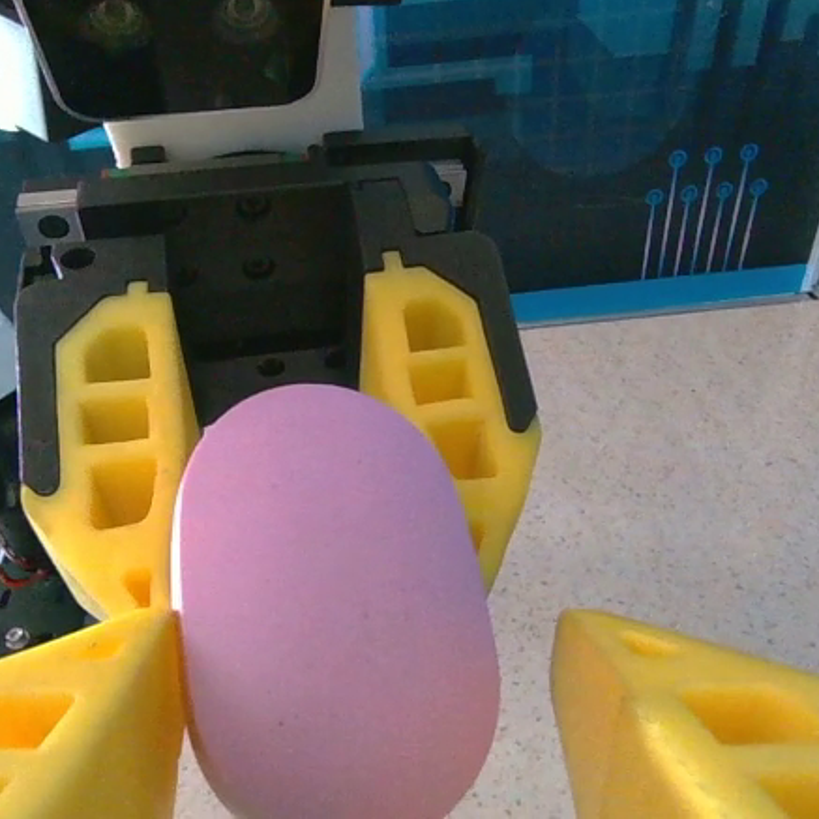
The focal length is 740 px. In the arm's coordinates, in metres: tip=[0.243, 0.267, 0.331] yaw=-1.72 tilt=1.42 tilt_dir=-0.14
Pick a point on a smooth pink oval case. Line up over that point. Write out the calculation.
Smooth pink oval case: at (328, 593)
Spot straight below the gripper: (373, 649)
Error right in the picture ≈ -0.005 m
Error up in the picture ≈ 0.000 m
Picture right, in the arm's axes = (cos(yaw), sin(yaw)) = (cos(-1.72), sin(-1.72)) = (-0.149, -0.989)
Picture up, in the arm's axes = (-sin(yaw), cos(yaw)) = (0.989, -0.149)
Move = error right × picture right + error up × picture up = -0.005 × (-0.149, -0.989) + 0.000 × (0.989, -0.149) = (0.001, 0.005) m
Goal = tip + move = (0.243, 0.267) + (0.001, 0.005) = (0.244, 0.272) m
Distance to move = √(0.001² + 0.005²) = 0.005 m
Lined up already (within 0.02 m)? 0.005 < 0.02, so yes
